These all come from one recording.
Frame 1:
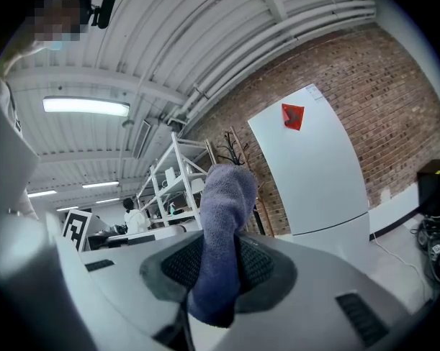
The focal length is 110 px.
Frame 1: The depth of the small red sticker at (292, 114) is fifty-three centimetres.
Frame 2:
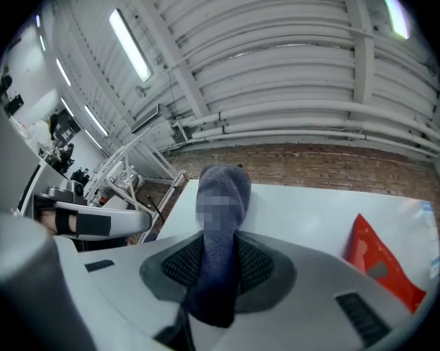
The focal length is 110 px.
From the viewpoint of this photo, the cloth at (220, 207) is ten centimetres away.
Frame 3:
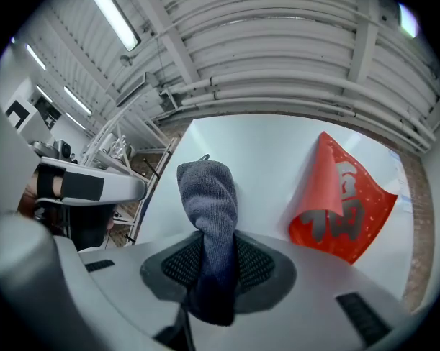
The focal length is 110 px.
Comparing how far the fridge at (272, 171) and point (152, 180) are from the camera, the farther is point (152, 180).
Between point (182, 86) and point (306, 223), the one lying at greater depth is point (182, 86).
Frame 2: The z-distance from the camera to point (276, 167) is ninety-one centimetres.
